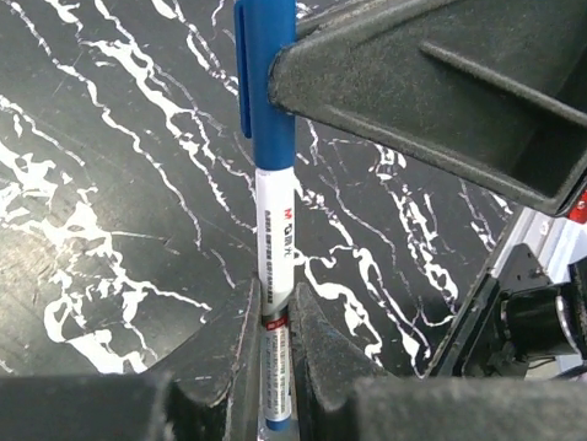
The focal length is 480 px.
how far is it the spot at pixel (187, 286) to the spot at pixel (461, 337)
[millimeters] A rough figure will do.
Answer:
Close to 250 millimetres.
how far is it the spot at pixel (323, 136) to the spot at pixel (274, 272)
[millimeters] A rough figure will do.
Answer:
Close to 274 millimetres.
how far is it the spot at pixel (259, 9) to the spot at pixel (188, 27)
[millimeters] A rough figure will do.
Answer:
Close to 271 millimetres.
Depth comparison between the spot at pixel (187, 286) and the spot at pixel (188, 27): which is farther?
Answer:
The farther one is the spot at pixel (188, 27).
